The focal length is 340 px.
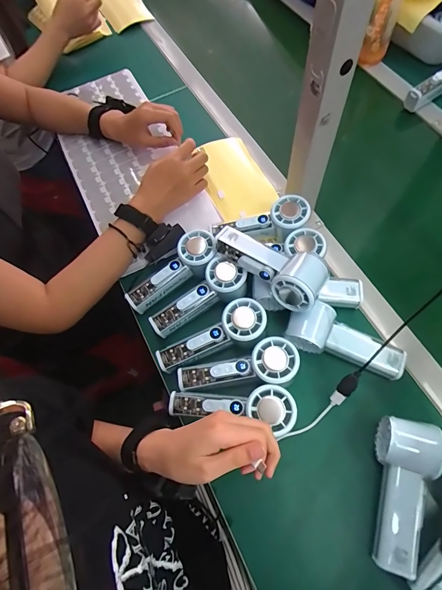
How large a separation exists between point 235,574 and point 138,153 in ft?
2.356

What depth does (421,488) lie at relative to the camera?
1.208 ft

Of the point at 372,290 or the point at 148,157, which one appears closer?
the point at 148,157

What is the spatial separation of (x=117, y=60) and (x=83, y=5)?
0.118m

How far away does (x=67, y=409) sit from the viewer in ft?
3.574

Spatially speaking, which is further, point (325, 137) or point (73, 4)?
point (73, 4)

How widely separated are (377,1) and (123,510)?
0.891 meters

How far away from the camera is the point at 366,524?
1.266 feet

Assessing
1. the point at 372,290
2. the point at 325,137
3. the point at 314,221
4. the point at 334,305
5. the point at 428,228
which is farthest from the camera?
the point at 428,228

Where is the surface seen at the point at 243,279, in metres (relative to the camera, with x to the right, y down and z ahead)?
(0.031, -0.021, 0.459)

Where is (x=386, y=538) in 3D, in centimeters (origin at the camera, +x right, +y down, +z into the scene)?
(17.5, 25.7, 35.5)

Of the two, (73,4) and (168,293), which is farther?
(73,4)

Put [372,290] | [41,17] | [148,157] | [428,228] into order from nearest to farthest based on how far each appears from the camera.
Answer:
[148,157], [372,290], [428,228], [41,17]

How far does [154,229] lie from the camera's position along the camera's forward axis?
0.512 m

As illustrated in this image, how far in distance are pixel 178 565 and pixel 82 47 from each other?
1043mm

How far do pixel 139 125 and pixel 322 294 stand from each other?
41.4 centimetres

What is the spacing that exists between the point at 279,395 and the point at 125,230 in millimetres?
326

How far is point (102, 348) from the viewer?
3.497 ft

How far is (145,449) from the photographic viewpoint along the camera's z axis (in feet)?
1.142

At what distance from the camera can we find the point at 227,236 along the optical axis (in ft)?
1.479

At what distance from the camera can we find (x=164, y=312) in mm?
470

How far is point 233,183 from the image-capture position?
68.6 centimetres

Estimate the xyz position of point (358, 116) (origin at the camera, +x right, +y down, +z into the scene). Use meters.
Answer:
(0.346, -0.449, 0.848)
